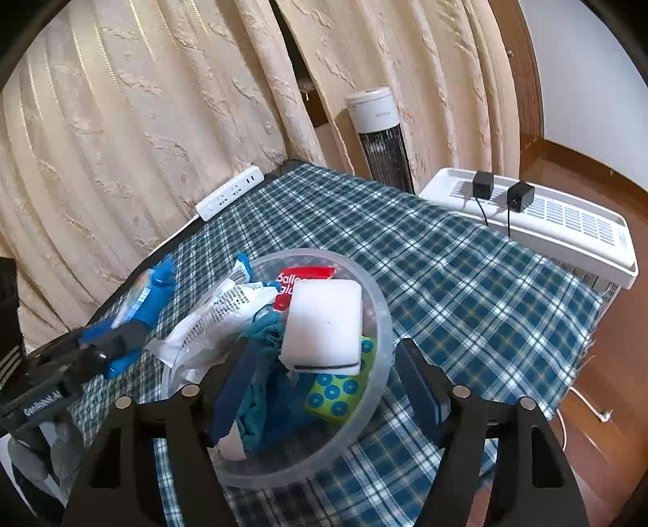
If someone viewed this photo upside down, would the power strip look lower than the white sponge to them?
Yes
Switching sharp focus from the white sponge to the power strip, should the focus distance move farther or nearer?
Farther
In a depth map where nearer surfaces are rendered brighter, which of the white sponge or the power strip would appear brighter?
The white sponge
